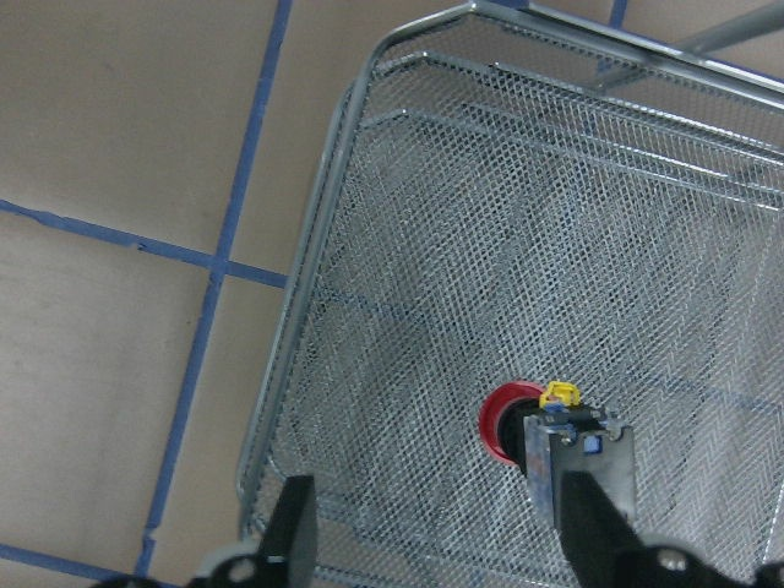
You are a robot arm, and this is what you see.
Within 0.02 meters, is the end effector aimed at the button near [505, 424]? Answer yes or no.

no

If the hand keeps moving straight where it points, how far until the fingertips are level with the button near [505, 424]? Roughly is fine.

6 inches in the pointing direction.

